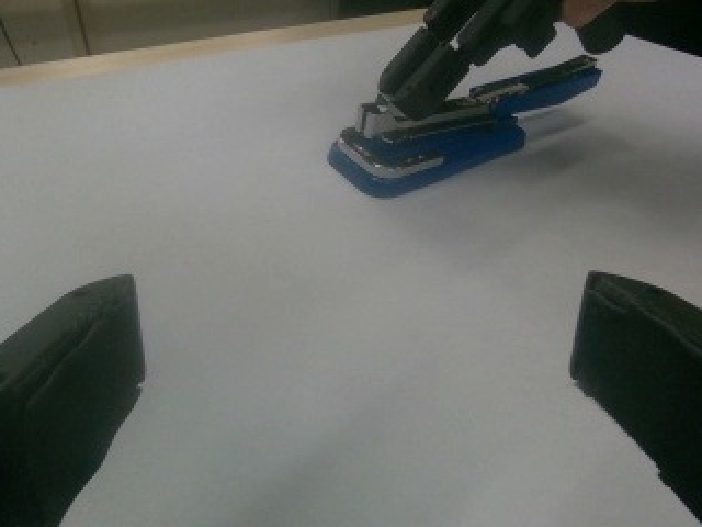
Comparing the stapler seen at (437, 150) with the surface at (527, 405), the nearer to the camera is the surface at (527, 405).
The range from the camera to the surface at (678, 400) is 2.9 in.
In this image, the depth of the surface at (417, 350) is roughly 7.7 in.
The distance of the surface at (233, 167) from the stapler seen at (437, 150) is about 4.8 in.
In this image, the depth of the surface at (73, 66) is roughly 16.0 in.
